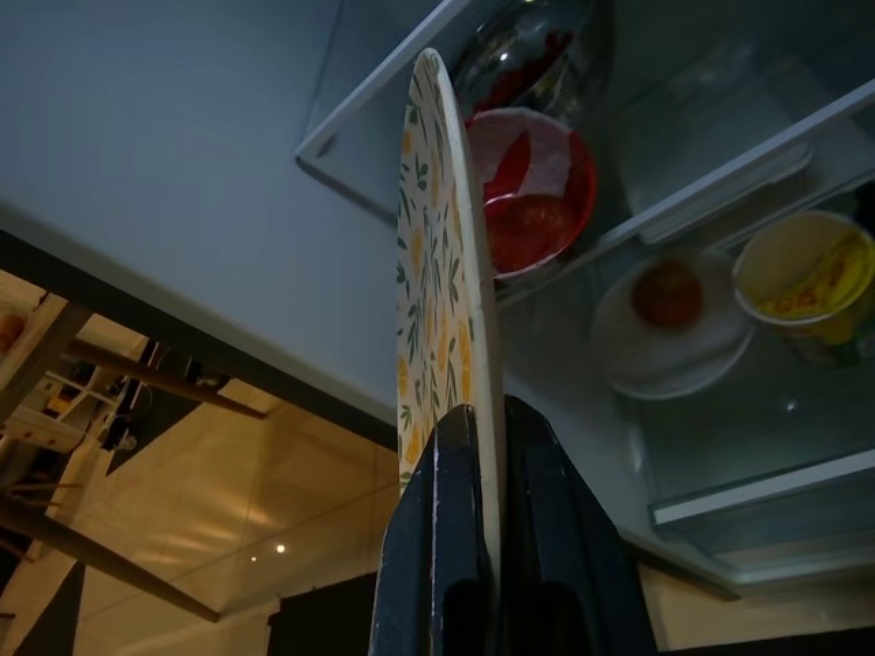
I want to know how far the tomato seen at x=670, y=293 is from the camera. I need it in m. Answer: I'd say 0.519 m.
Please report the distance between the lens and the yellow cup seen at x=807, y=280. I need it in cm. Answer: The camera is 39.3 cm from the yellow cup seen at x=807, y=280.
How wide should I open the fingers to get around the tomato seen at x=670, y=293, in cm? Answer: About 6.2 cm.
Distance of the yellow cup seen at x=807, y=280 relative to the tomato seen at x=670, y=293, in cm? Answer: Just about 13.5 cm.
